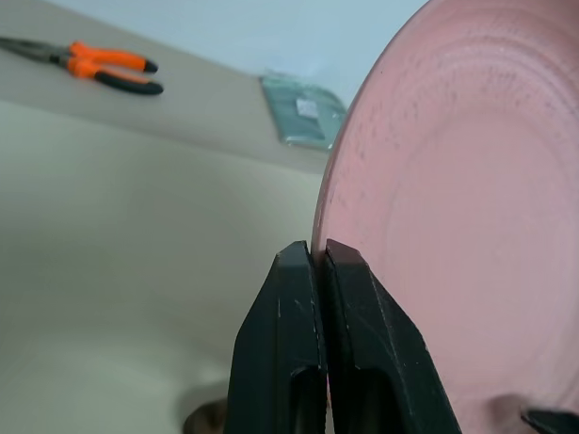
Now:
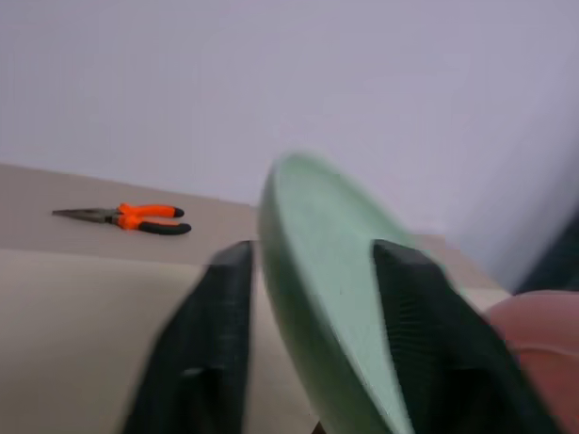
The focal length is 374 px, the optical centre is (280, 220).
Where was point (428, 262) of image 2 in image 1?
on the gripper
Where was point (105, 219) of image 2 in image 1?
[50, 59]
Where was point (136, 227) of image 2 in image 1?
[92, 76]
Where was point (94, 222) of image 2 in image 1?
[35, 60]
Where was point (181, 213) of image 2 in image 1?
[154, 67]
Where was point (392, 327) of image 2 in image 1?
on the gripper
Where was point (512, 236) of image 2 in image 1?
hidden
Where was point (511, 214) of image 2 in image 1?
hidden
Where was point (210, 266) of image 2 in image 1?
on the gripper
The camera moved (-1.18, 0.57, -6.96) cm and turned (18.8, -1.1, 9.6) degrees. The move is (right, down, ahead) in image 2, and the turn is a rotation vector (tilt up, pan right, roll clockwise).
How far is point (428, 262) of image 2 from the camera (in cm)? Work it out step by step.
Match in image 1: it moves with the camera, so can't triangulate
Depth by eye ≈ 8.4 cm
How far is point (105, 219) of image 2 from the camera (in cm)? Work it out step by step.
Match in image 1: (50, 59)
Lens distortion: small
With the camera's turn undone = (50, 59) rotated by (-18.8, 1.1, -9.6) degrees = (62, 227)
Disparity in x = 62 - 105 = -43 px
Pixels from centre = 62 - 280 = -218 px
Depth = (focal length × move right - pixels from centre × move ahead) / disparity = (374 × (-1.18) - (-218) × (-6.96)) / (-43) = (-441.32 - 1517.28) / (-43) = -1958.6 / (-43) = 45.5 cm
